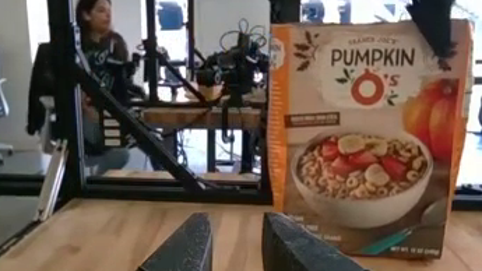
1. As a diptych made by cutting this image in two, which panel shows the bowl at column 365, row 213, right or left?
right
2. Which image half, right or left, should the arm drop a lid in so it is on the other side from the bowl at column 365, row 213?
left
